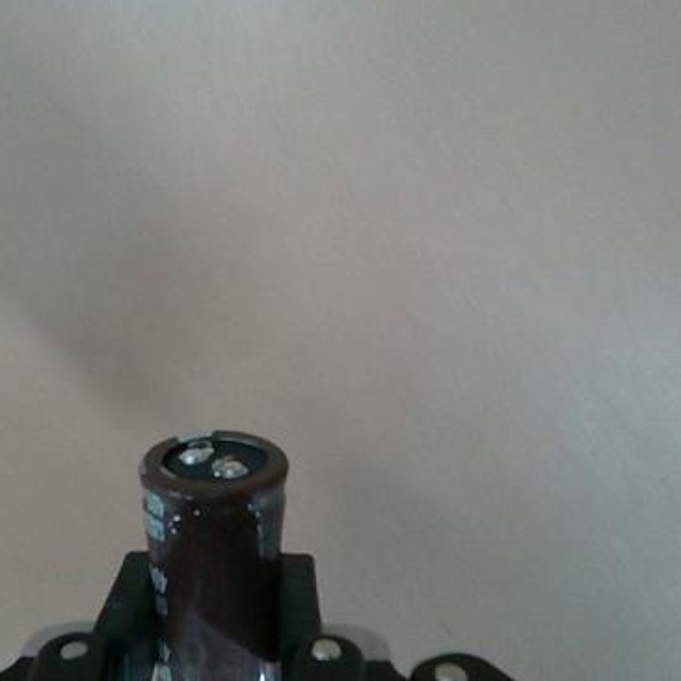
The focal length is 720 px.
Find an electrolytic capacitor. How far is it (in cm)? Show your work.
Location: (216, 583)
Endpoints: (153, 590), (280, 590)
Size in pixels = 280 - 153 = 127 px
Real size ~ 2.5 cm
Depth = focal length * real size / size in pixels = 720 * 2.5 / 127 = 14.2 cm
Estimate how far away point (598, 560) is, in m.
0.256
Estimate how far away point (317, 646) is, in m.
0.119
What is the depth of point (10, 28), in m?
0.232
